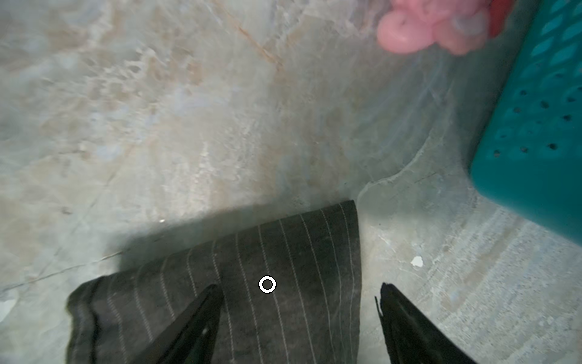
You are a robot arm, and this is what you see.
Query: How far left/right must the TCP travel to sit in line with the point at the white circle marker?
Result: Left by 0.5 inches.
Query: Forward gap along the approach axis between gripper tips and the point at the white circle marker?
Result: Roughly 0.3 inches.
